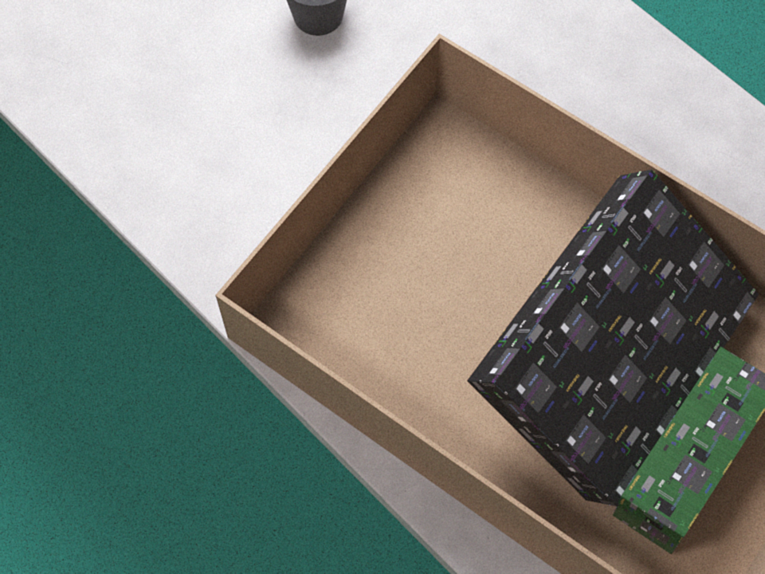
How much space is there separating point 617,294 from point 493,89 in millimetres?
298

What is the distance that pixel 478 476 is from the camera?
48.37 inches

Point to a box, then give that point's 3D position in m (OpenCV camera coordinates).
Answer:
[694,451], at (0.316, 0.167, 1.284)

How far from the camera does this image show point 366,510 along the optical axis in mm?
2014

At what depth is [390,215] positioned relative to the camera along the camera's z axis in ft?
4.831

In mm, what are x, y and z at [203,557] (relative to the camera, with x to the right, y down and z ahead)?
(-279, 423, 1982)

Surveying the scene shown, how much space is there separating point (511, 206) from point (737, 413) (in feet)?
1.170

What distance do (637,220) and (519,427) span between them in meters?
0.247

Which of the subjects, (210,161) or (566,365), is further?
(210,161)

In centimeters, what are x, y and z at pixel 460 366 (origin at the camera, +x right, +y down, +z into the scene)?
(8.6, 8.7, 139.8)

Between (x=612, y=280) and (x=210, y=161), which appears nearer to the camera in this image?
(x=612, y=280)

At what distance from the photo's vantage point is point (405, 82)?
4.652 ft

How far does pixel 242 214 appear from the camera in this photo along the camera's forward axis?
147.5 centimetres

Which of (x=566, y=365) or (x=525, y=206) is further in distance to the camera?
(x=525, y=206)

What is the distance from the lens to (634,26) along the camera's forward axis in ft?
5.197

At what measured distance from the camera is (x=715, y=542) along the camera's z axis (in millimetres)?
1322

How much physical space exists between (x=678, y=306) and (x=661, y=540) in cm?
24.2

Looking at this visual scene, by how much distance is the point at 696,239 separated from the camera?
134.9cm
